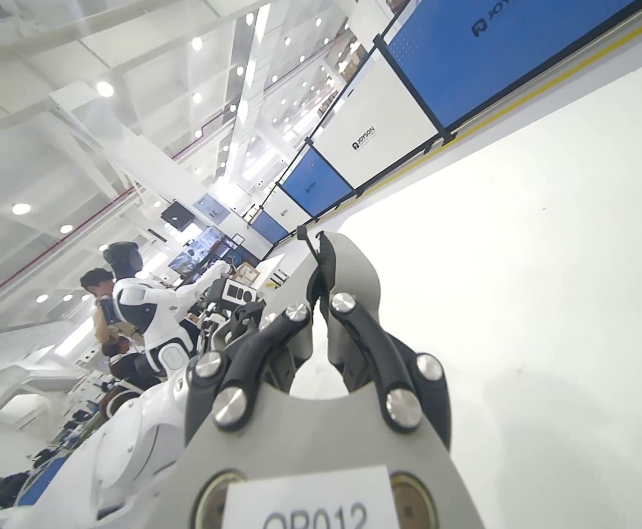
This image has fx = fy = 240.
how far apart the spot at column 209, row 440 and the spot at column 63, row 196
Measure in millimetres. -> 6539 mm
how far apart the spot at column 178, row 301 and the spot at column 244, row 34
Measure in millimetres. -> 5775 mm
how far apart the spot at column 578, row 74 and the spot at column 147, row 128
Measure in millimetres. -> 6144 mm
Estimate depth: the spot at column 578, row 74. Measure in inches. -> 52.7 in
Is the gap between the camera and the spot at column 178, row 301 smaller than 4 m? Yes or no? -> Yes
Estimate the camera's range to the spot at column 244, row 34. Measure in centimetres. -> 458.0 cm
